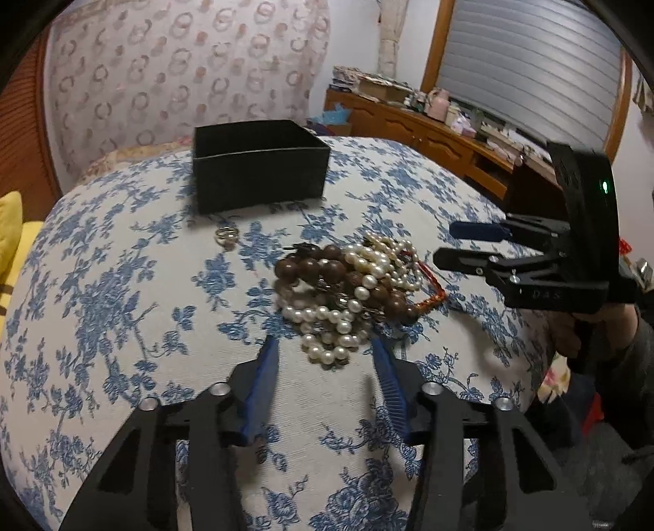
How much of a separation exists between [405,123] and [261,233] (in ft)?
5.278

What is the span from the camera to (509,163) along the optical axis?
0.987 meters

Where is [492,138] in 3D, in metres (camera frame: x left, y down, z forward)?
(-1.113, -0.934, 1.217)

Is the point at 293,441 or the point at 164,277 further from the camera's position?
the point at 164,277

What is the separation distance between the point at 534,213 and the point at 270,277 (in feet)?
2.779

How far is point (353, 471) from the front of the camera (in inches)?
3.74

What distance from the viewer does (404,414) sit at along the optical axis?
6.8 centimetres

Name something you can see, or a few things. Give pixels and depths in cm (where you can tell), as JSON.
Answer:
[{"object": "wooden sideboard", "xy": [429, 131], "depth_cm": 123.7}, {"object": "small ring", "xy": [227, 237]}, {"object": "brown wooden bead bracelet", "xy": [323, 268]}, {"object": "open black box", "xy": [260, 163], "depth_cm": 19.7}, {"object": "red cord bracelet", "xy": [433, 296]}]

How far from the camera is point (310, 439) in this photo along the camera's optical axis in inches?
4.12

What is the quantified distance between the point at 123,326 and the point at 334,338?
138 mm

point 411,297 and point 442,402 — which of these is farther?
point 411,297

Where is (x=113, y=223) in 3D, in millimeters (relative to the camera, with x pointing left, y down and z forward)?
(219, -56, 186)

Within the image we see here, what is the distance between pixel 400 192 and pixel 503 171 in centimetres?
122.7

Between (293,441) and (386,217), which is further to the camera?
(386,217)

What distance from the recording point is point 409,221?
254mm

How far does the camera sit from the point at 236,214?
216mm

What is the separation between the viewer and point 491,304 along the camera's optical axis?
0.189 meters

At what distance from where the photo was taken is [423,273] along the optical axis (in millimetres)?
200
